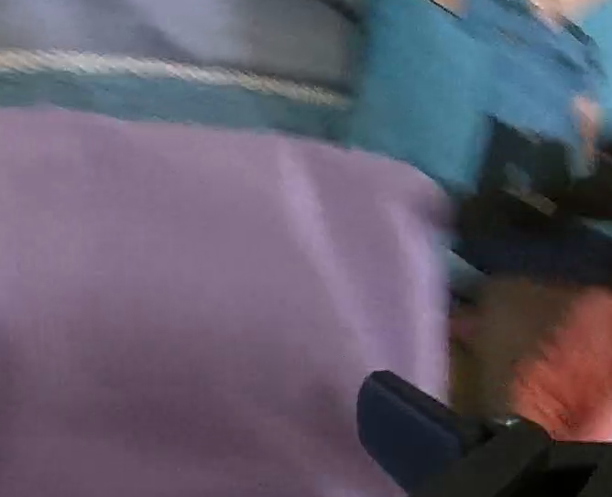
Depth comparison of the surface at x=609, y=457 and the surface at x=271, y=122: the farther is the surface at x=271, y=122.
Taking depth into account, the surface at x=271, y=122 and the surface at x=36, y=44 are 13.9 cm apart.
From the lens, the surface at x=342, y=73 is about 41.9 cm away.
The estimated depth of the surface at x=36, y=44 from the camera is 34.1 cm.
The surface at x=566, y=126 sits 35.4 cm from the camera.
